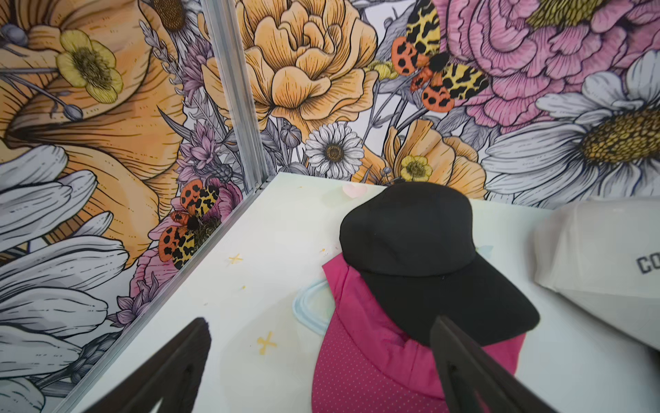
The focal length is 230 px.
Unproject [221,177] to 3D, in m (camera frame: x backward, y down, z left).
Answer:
(-0.425, -0.038, 0.185)

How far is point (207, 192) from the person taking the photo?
0.402 meters

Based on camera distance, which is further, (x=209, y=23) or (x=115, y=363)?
(x=209, y=23)

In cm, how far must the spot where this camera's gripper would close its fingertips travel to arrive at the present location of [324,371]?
17.5

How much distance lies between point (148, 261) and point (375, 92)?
41.7cm

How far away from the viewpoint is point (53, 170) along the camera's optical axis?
0.705 ft

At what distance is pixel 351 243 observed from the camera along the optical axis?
12.59 inches

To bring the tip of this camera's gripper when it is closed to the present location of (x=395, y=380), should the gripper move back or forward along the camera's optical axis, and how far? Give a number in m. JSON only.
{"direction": "forward", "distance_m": 0.114}

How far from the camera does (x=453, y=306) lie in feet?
0.884

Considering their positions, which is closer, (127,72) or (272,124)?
(127,72)

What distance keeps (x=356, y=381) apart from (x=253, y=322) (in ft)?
0.435

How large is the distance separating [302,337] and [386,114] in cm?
34.6

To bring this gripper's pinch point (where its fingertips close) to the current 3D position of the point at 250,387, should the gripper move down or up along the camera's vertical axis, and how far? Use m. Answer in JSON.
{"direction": "down", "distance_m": 0.124}

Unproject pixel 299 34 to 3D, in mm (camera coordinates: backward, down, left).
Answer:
(-372, -249, 37)

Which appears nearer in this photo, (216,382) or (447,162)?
(216,382)

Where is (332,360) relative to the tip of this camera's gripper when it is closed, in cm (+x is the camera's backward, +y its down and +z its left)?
(-14.1, 10.3, -1.0)

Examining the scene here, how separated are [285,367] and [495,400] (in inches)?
9.02

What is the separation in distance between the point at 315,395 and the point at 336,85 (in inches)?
15.87

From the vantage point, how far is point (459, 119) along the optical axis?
0.377m

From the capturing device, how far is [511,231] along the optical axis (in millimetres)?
370

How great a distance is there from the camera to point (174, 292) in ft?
1.059

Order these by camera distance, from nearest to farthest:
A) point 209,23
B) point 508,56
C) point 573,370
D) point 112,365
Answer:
point 573,370, point 112,365, point 508,56, point 209,23

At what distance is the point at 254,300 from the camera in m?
0.303

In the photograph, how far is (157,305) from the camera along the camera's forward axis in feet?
1.037

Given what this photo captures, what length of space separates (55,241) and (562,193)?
2.288 ft

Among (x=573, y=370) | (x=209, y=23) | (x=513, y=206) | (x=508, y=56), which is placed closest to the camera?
(x=573, y=370)

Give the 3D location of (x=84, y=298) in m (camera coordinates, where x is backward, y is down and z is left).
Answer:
(-0.251, 0.100, 0.260)
